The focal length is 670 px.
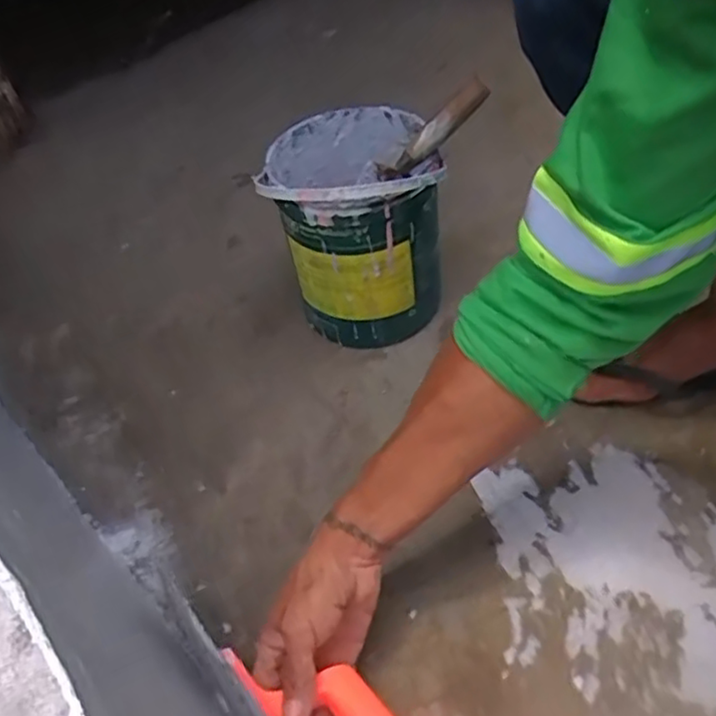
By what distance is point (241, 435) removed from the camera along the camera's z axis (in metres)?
0.702

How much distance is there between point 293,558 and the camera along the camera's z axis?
1.950 ft

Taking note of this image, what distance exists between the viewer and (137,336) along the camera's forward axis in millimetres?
805

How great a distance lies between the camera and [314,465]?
66.4 cm

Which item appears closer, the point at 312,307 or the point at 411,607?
the point at 411,607

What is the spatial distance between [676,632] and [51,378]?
67.4 cm

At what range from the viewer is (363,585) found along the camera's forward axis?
48.1 cm

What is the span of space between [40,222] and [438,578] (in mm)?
889

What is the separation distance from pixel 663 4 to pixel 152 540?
1.864 ft

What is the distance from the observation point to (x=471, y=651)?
0.532m

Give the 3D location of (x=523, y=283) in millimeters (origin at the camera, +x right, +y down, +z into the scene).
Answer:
(99, -45, 402)

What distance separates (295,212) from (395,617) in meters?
0.373

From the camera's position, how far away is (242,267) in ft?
2.860

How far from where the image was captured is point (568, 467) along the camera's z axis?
2.089ft

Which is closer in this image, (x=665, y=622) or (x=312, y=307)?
(x=665, y=622)

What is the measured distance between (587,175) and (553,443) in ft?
1.195

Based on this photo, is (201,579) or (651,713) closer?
(651,713)

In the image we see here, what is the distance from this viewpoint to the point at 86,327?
0.811 metres

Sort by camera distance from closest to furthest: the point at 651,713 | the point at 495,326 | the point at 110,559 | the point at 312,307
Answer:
the point at 495,326 → the point at 651,713 → the point at 110,559 → the point at 312,307

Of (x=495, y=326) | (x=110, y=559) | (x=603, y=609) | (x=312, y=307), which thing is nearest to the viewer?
(x=495, y=326)

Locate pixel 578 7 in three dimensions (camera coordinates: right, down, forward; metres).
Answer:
(0.142, -0.226, 0.429)

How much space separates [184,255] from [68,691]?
0.758m

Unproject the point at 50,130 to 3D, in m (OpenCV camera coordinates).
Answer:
(-0.539, -0.399, 1.160)
